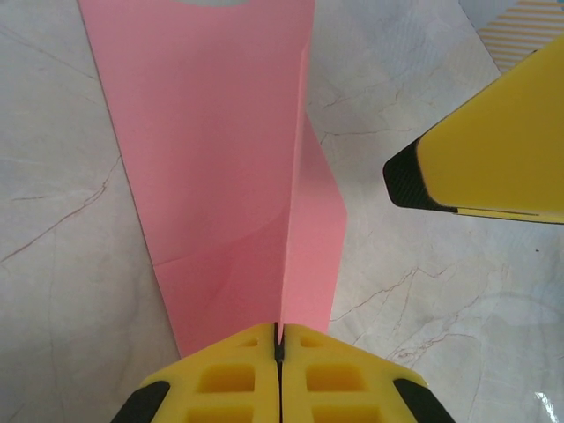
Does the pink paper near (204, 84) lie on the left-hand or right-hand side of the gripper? The pink paper near (204, 84) lies to the gripper's left.
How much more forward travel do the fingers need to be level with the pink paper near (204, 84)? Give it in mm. The gripper's remaining advance to be level with the pink paper near (204, 84) is 79 millimeters.
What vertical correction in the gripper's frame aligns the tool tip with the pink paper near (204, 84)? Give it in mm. For the arm to point straight at the pink paper near (204, 84), its up/down shift in the gripper's frame is 58 millimeters up.
